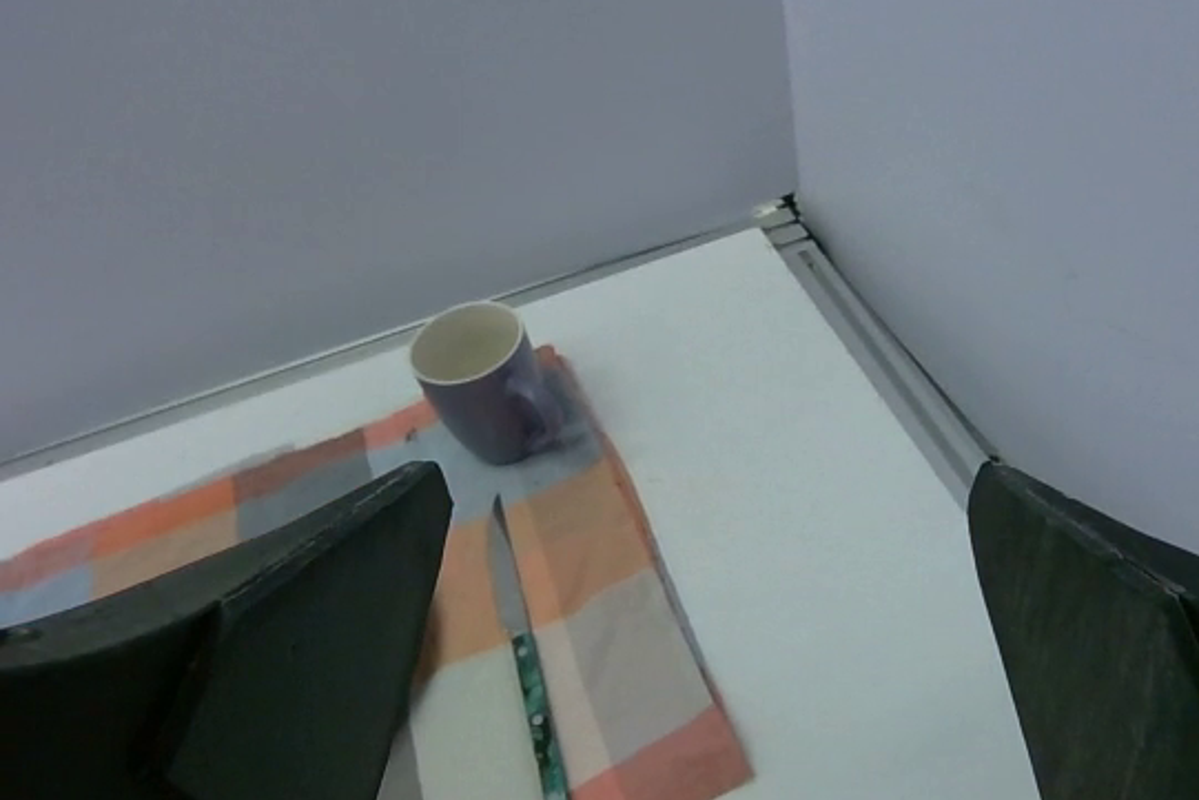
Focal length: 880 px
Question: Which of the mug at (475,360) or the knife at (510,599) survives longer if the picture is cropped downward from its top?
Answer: the knife

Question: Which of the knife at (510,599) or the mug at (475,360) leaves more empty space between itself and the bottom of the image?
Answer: the mug

